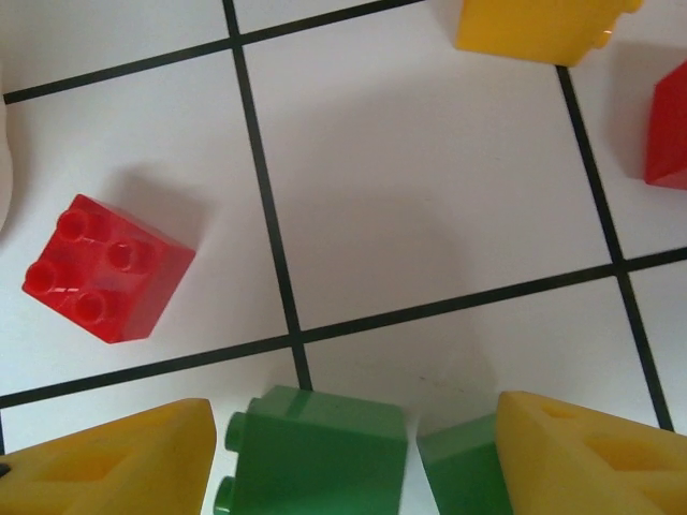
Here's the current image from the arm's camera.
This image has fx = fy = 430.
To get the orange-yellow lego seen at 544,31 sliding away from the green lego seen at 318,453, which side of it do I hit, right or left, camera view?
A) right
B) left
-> B
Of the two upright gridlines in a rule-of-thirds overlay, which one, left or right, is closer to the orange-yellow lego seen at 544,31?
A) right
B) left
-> A
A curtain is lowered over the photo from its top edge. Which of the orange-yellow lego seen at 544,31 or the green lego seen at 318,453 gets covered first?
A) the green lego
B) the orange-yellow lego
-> B
